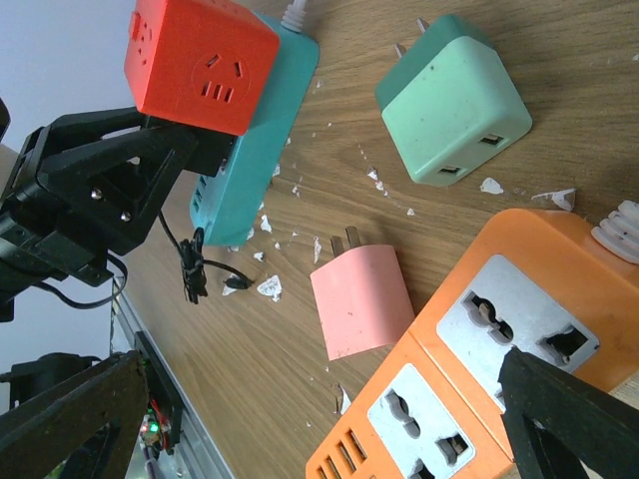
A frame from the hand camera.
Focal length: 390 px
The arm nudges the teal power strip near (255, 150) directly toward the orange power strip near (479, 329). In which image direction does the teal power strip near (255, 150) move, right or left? right
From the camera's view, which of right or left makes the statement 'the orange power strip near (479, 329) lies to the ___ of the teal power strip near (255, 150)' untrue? left
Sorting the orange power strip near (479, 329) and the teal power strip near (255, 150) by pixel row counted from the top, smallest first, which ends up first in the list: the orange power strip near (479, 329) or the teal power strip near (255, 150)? the teal power strip
